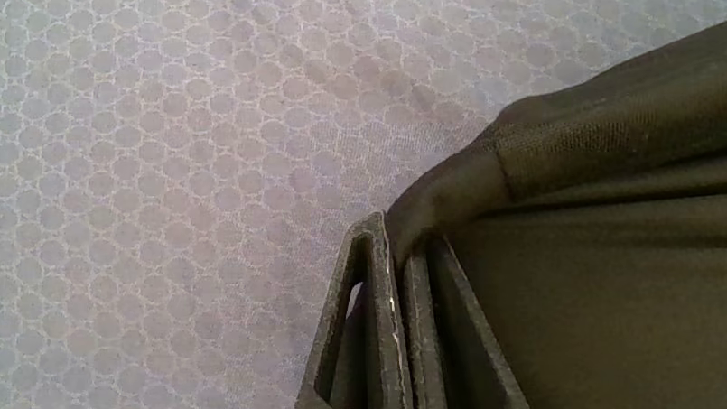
Does the camera see point (376, 19) from a shorter distance than point (204, 390)? Answer yes or no.
no
Point (582, 239) to point (376, 19), how far? I need it in m.
0.082
Range to point (713, 404)? I need it in m.
0.136
So is point (328, 247) further from the camera than 0.3 m, would you say? Answer yes or no.
no
the depth at point (237, 274)? I need it in m.
0.145
please estimate depth for point (491, 224)
I need it in m.
0.150
What's the distance to point (582, 239) from the camera position? I need it in m.
0.149
How far are point (328, 247) and point (204, 390) from each other? I need it in m.
0.046
